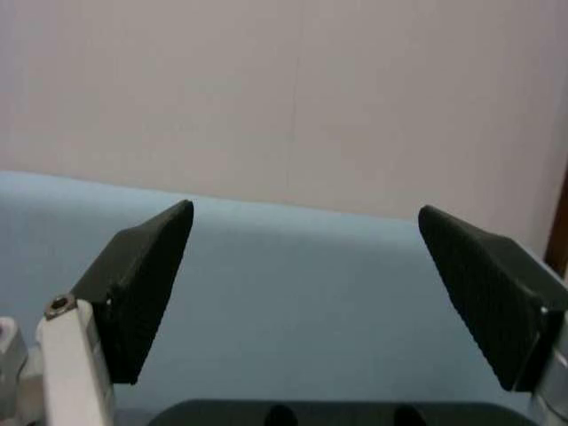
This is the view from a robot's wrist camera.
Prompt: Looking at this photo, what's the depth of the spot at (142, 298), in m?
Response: 0.085

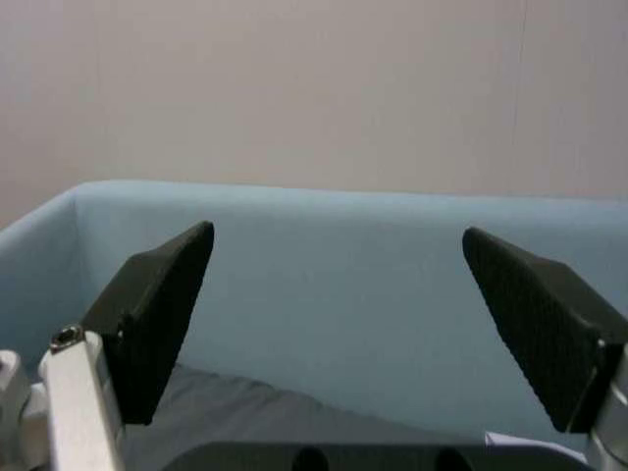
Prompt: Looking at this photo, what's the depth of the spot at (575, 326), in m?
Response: 0.076

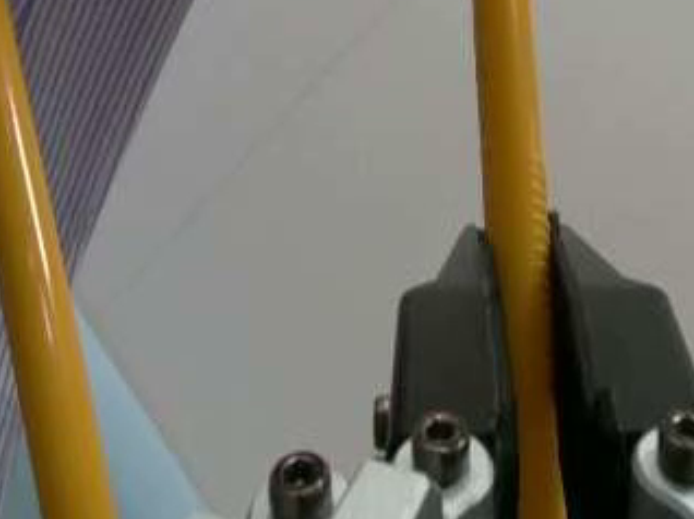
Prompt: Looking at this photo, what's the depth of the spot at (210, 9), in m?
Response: 0.742

